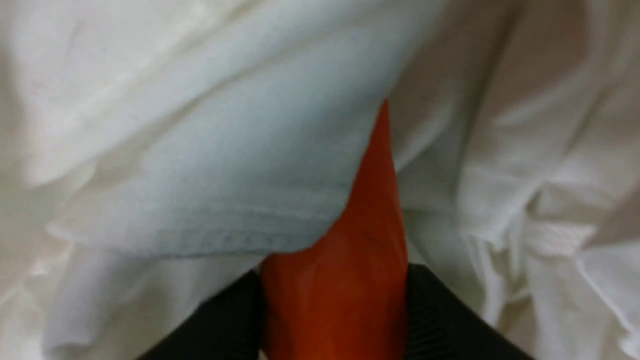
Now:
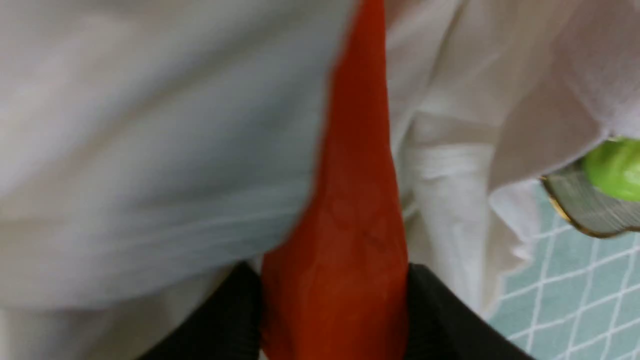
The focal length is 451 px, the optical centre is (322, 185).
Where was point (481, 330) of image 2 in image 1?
on the gripper
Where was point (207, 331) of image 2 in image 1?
on the gripper
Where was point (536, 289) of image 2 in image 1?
out of view
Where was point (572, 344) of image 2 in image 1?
out of view
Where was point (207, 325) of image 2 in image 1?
on the gripper
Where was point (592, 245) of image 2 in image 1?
out of view
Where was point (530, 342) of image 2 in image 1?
out of view
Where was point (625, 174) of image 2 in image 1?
out of view
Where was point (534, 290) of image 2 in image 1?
out of view
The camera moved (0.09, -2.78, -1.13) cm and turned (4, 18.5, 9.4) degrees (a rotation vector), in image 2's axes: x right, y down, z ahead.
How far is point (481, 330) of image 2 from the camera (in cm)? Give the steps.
Same point in image 1: it moves with the camera, so can't triangulate
Estimated depth ≈ 8.4 cm
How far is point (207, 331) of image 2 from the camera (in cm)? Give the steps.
Same point in image 1: it moves with the camera, so can't triangulate
Estimated depth ≈ 8.3 cm
